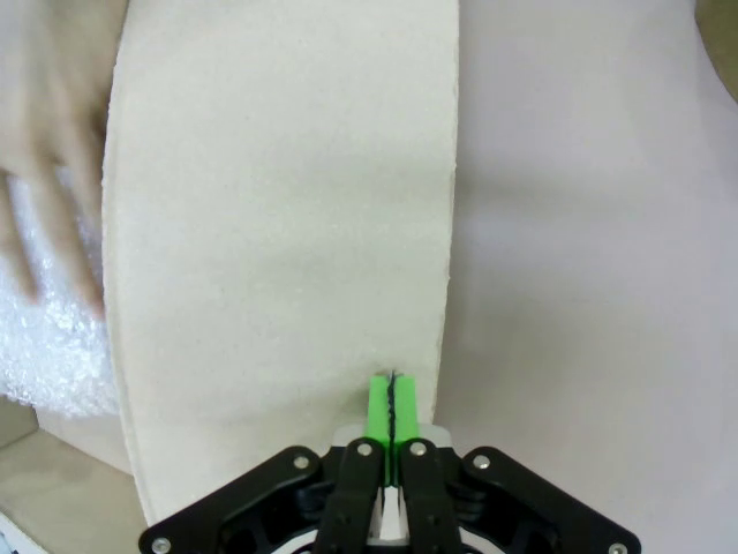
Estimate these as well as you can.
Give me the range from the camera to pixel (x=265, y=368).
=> 0.131 m
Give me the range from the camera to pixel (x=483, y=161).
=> 0.183 m
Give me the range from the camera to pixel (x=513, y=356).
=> 0.195 m
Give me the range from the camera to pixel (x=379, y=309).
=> 0.131 m
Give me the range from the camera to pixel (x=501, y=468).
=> 0.093 m
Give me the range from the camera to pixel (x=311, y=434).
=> 0.138 m
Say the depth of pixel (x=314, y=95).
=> 0.115 m
